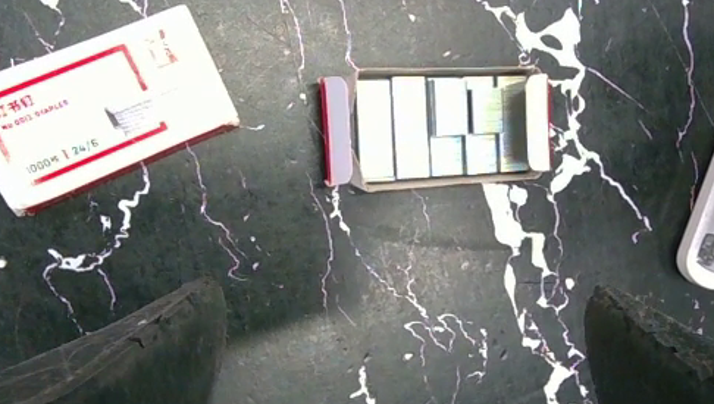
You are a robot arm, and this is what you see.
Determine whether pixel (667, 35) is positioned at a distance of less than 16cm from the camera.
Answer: no
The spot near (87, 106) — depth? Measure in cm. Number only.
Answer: 18.8
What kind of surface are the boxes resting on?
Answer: A dark, marble-patterned surface with white veins
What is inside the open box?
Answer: Blocks of silvery staples are inside the open box.
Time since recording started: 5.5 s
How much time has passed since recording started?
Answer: 5.5 s
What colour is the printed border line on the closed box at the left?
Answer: The printed border line is red.
